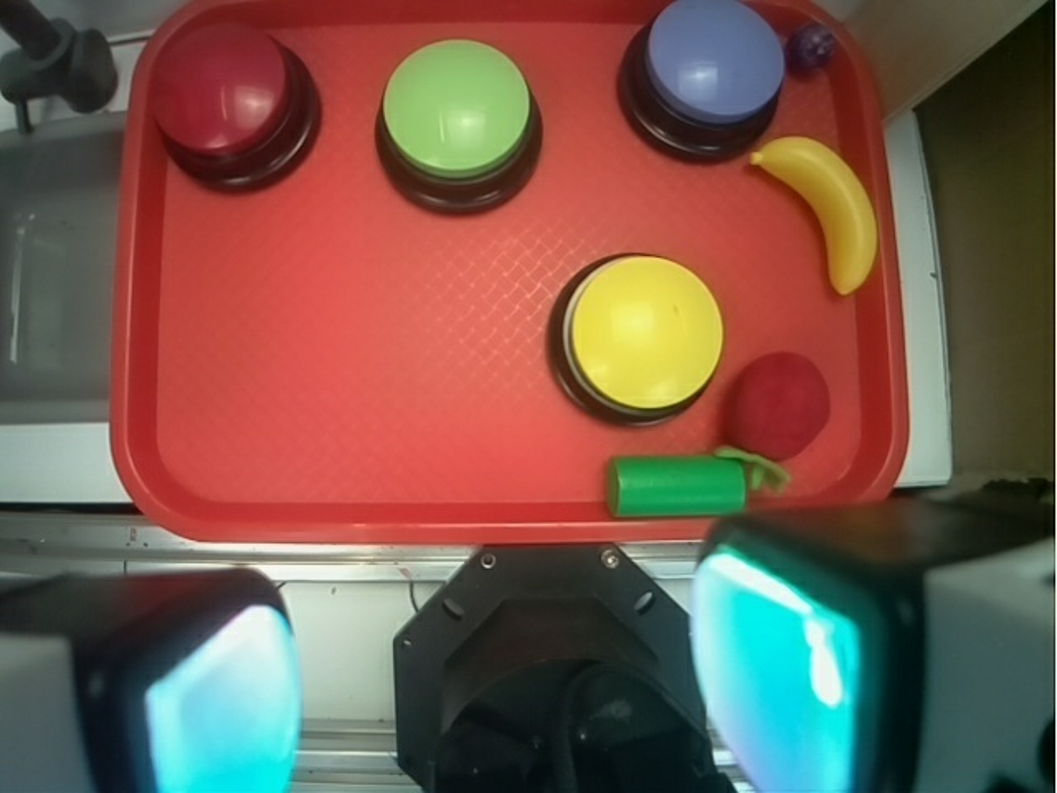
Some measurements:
Q1. Please tell me how long the green cylinder is. [centimetres]
A1. Approximately 6.4 cm.

Q2. How wide is the green cylinder, so I know how far to open the claw, in centimetres?
A2. Approximately 2.7 cm.

Q3. What's the depth of the toy banana in this frame, in centimetres?
A3. Approximately 27.3 cm.

Q4. i need the depth for the tray
[centimetres]
A4. Approximately 27.8 cm.

Q5. I need the width of the yellow button @ <643, 326>. [centimetres]
A5. Approximately 7.2 cm.

